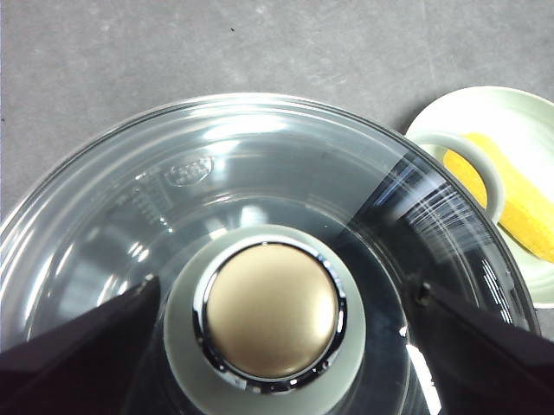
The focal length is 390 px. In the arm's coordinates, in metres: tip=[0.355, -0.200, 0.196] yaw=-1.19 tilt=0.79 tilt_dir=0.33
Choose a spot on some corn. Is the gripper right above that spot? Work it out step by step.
Corn: pixel (528, 215)
Where the gripper would land: (283, 287)
Gap right in the image ≈ 0.215 m
Gap up in the image ≈ 0.100 m
Image right, in the arm's axes = (cos(yaw), sin(yaw)) = (cos(-1.19), sin(-1.19)) = (0.372, -0.928)
Image up, in the arm's axes = (-sin(yaw), cos(yaw)) = (0.928, 0.372)
Move = gap right · image right + gap up · image up = 0.215 · (0.372, -0.928) + 0.100 · (0.928, 0.372) = (0.173, -0.162) m
Goal = tip + move = (0.355, -0.200) + (0.173, -0.162) = (0.528, -0.362) m
Distance to move = √(0.173² + (-0.162)²) = 0.237 m
Lined up (within 0.02 m)? 0.237 ≥ 0.02, so no
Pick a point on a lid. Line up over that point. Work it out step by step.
Lid: pixel (196, 170)
Where the gripper would land: (283, 287)
Gap right in the image ≈ -0.041 m
Gap up in the image ≈ 0.070 m
Image right, in the arm's axes = (cos(yaw), sin(yaw)) = (cos(-1.19), sin(-1.19)) = (0.372, -0.928)
Image up, in the arm's axes = (-sin(yaw), cos(yaw)) = (0.928, 0.372)
Move = gap right · image right + gap up · image up = -0.041 · (0.372, -0.928) + 0.070 · (0.928, 0.372) = (0.050, 0.064) m
Goal = tip + move = (0.355, -0.200) + (0.050, 0.064) = (0.405, -0.136) m
Distance to move = √(0.050² + 0.064²) = 0.081 m
Lined up already (within 0.02 m)? 0.081 ≥ 0.02, so no
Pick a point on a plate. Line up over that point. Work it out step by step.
Plate: pixel (514, 117)
Where the gripper would land: (283, 287)
Gap right in the image ≈ 0.241 m
Gap up in the image ≈ 0.214 m
Image right, in the arm's axes = (cos(yaw), sin(yaw)) = (cos(-1.19), sin(-1.19)) = (0.372, -0.928)
Image up, in the arm's axes = (-sin(yaw), cos(yaw)) = (0.928, 0.372)
Move = gap right · image right + gap up · image up = 0.241 · (0.372, -0.928) + 0.214 · (0.928, 0.372) = (0.288, -0.144) m
Goal = tip + move = (0.355, -0.200) + (0.288, -0.144) = (0.643, -0.344) m
Distance to move = √(0.288² + (-0.144)²) = 0.322 m
Lined up already (within 0.02 m)? 0.322 ≥ 0.02, so no
